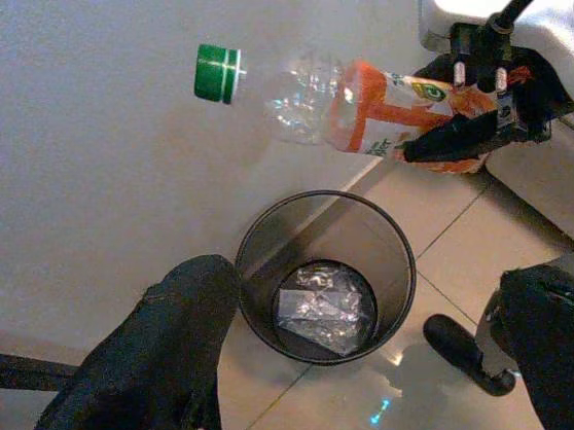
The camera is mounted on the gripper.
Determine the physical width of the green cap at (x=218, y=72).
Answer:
2.1 centimeters.
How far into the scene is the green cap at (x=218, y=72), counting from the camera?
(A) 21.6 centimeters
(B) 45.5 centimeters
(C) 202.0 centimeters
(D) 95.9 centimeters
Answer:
A
